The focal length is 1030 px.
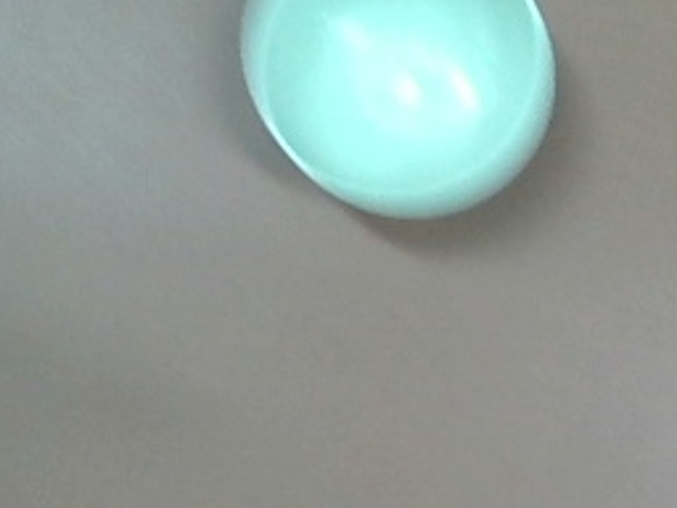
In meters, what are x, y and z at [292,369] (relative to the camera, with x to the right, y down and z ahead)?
(-0.022, 0.058, 0.523)

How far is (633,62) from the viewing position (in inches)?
20.67

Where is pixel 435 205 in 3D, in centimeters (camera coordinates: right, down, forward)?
(4.5, -2.2, 47.6)

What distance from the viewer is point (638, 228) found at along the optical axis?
1.693 feet

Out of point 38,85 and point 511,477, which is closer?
point 511,477

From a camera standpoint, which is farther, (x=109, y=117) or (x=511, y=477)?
(x=109, y=117)

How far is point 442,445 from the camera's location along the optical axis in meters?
0.513

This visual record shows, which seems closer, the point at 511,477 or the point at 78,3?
the point at 511,477

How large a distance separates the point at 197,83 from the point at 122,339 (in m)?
0.132

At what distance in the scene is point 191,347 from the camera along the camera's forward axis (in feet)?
1.731

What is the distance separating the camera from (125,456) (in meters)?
0.525

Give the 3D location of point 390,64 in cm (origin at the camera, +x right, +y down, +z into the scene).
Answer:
(2.7, -9.3, 52.4)

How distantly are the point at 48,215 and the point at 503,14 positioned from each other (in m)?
0.242

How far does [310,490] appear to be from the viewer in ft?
1.692

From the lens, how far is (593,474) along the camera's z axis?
505mm

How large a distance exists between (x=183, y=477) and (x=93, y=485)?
0.043 m

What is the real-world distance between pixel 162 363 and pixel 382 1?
8.19 inches

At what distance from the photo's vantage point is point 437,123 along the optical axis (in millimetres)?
516

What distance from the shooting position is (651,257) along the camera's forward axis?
514 millimetres

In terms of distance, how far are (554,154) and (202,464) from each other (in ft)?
0.772

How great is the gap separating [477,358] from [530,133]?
0.118 metres
